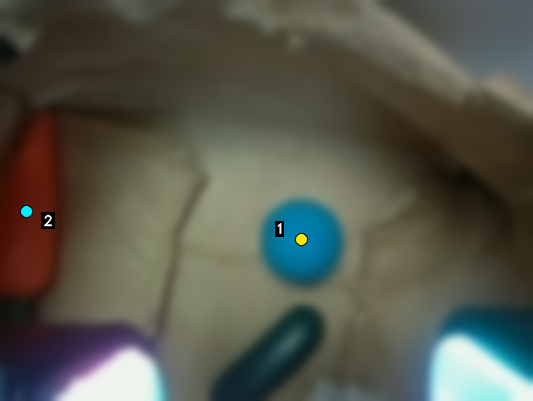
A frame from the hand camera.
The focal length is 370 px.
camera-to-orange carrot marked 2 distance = 18.7 cm.
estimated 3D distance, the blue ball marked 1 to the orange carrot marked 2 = 14.3 cm.
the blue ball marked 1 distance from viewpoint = 17.0 cm.
